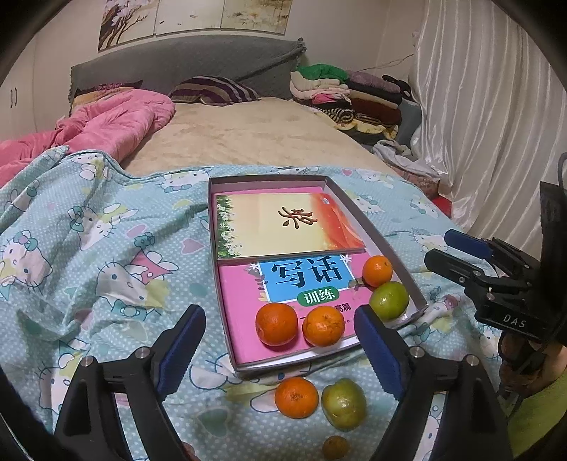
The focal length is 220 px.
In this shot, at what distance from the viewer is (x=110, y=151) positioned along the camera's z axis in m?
0.332

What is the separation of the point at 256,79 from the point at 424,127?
1463 millimetres

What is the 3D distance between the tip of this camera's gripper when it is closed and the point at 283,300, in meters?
0.103

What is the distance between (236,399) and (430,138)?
196.2 cm

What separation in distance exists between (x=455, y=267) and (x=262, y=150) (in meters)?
0.536

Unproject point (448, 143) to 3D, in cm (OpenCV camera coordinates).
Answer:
(126.5, -79.1, 114.3)

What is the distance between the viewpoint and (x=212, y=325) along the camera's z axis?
0.197 m

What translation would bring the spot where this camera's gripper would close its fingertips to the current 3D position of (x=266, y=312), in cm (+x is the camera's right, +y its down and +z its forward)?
(-1.2, 2.1, 5.2)

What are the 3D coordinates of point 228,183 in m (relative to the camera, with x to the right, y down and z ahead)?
(-0.090, -0.110, 0.352)

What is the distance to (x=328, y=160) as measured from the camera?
56.1cm

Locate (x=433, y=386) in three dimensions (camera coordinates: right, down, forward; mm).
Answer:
(52, 47, 49)

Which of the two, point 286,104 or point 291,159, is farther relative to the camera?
point 286,104

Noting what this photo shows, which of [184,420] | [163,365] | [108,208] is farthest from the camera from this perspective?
[108,208]

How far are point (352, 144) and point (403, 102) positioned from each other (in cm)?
130.9

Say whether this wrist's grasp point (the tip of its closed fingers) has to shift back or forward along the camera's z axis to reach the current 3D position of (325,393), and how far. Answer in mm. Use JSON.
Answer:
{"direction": "forward", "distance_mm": 23}

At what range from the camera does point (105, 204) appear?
0.290 metres

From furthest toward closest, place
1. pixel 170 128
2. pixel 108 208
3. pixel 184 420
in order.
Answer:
pixel 170 128 → pixel 108 208 → pixel 184 420

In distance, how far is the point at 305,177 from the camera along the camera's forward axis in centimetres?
39.4

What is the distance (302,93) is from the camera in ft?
4.621

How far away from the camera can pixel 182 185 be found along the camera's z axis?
0.364 meters

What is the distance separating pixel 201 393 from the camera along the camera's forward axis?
0.451 feet

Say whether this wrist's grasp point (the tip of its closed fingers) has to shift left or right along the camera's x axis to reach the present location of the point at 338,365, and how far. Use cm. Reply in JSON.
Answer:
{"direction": "right", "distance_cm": 5.5}

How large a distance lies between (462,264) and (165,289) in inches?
10.72

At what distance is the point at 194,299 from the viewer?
0.207 meters

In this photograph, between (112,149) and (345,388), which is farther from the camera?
(112,149)

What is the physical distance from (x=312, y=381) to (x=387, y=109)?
1.921m
